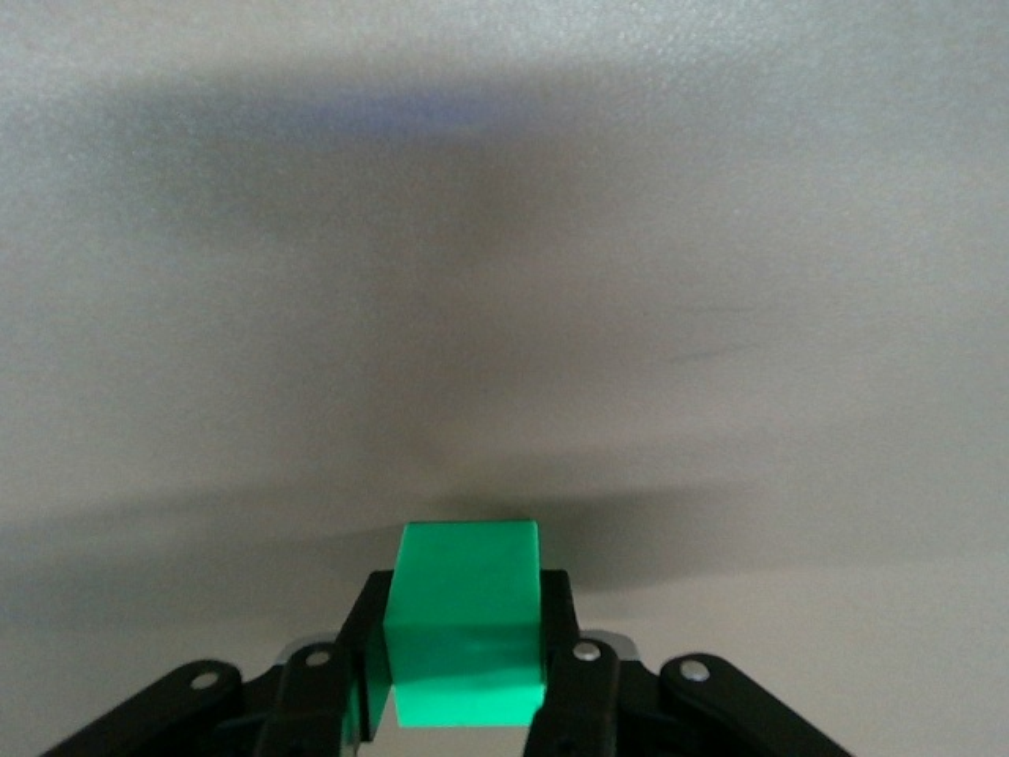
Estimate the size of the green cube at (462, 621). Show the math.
True span ≈ 4.7 cm
Opposite edges: (461, 522), (464, 723)
Span in the image = √((464 − 461)² + (723 − 522)²) = 201 px
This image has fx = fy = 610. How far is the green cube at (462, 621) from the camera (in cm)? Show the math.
Distance from the camera = focal length × true span / span in the image = 610 × 4.7 / 201 = 14.3 cm
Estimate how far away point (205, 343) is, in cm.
14.2
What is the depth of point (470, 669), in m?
0.134
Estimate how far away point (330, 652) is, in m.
0.118
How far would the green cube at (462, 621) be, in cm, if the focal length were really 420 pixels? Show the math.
Distance from the camera = focal length × true span / span in the image = 420 × 4.7 / 201 = 9.8 cm
